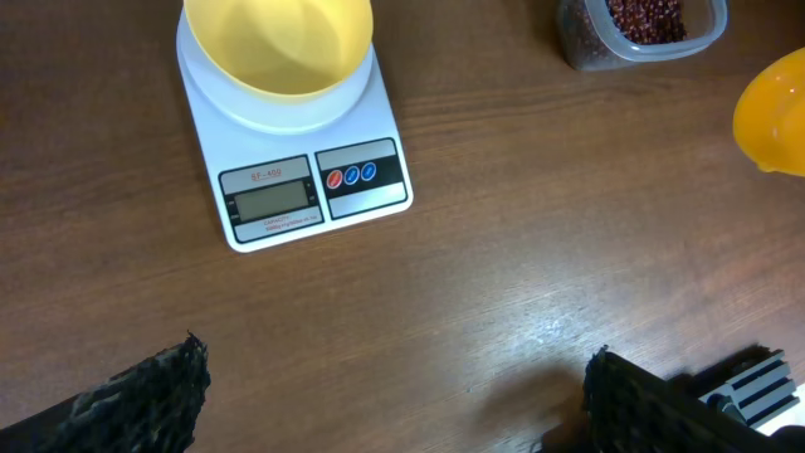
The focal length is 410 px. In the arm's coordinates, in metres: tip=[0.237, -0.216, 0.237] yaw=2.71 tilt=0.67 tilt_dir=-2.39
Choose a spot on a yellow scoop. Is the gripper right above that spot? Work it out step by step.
Yellow scoop: at (770, 111)
Where the gripper would land: (314, 313)
Offset right in the picture ≈ 0.212 m
Offset up in the picture ≈ 0.112 m
Picture right, in the arm's axes = (cos(yaw), sin(yaw)) = (cos(2.71), sin(2.71)) = (-0.908, 0.418)
Picture up, in the arm's axes = (-sin(yaw), cos(yaw)) = (-0.418, -0.908)
Move = offset right · picture right + offset up · picture up = 0.212 · (-0.908, 0.418) + 0.112 · (-0.418, -0.908) = (-0.239, -0.013) m
New position = tip + move = (0.237, -0.216) + (-0.239, -0.013) = (-0.002, -0.229) m
Length of the move = √((-0.239)² + (-0.013)²) = 0.239 m
Lined up (within 0.02 m)? 0.239 ≥ 0.02, so no
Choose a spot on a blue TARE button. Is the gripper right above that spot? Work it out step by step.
Blue TARE button: at (354, 174)
Where the gripper would land: (314, 313)
Offset right in the picture ≈ 0.025 m
Offset up in the picture ≈ 0.113 m
Picture right, in the arm's axes = (cos(yaw), sin(yaw)) = (cos(2.71), sin(2.71)) = (-0.908, 0.418)
Picture up, in the arm's axes = (-sin(yaw), cos(yaw)) = (-0.418, -0.908)
Move = offset right · picture right + offset up · picture up = 0.025 · (-0.908, 0.418) + 0.113 · (-0.418, -0.908) = (-0.070, -0.092) m
New position = tip + move = (0.237, -0.216) + (-0.070, -0.092) = (0.167, -0.308) m
Length of the move = √((-0.070)² + (-0.092)²) = 0.116 m
Lined up (within 0.02 m)? 0.116 ≥ 0.02, so no
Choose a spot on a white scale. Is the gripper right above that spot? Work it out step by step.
White scale: at (306, 159)
Where the gripper would land: (314, 313)
Offset right in the picture ≈ -0.013 m
Offset up in the picture ≈ 0.122 m
Picture right, in the arm's axes = (cos(yaw), sin(yaw)) = (cos(2.71), sin(2.71)) = (-0.908, 0.418)
Picture up, in the arm's axes = (-sin(yaw), cos(yaw)) = (-0.418, -0.908)
Move = offset right · picture right + offset up · picture up = -0.013 · (-0.908, 0.418) + 0.122 · (-0.418, -0.908) = (-0.039, -0.116) m
New position = tip + move = (0.237, -0.216) + (-0.039, -0.116) = (0.198, -0.332) m
Length of the move = √((-0.039)² + (-0.116)²) = 0.122 m
Lined up (within 0.02 m)? 0.122 ≥ 0.02, so no
